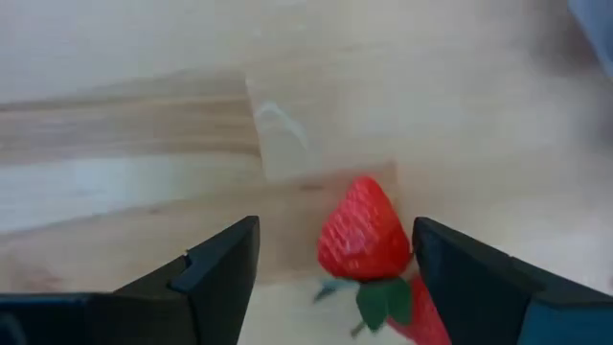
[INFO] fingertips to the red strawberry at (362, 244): 0.01 metres
